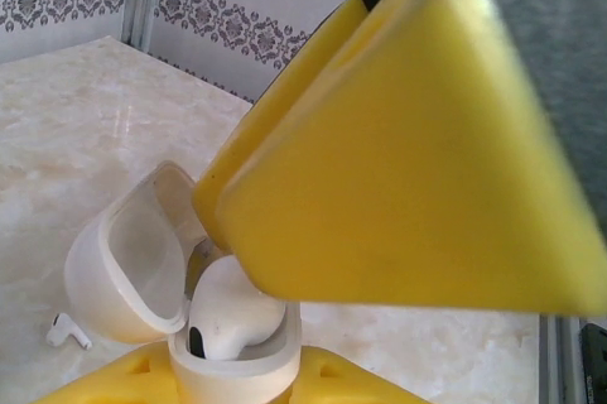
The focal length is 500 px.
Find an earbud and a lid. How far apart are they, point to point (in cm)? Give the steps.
Earbud: pixel (232, 317), depth ≈ 7.6 cm
Lid: pixel (140, 227), depth ≈ 8.9 cm
Offset across the image ≈ 2.1 cm
Depth offset = 8.9 - 7.6 = 1.3 cm
Distance = √(offset across the image² + depth offset²) = √(2.1² + 1.3²) = 2.5 cm
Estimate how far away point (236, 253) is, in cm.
6.6
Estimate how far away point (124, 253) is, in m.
0.080
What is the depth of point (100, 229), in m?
0.074
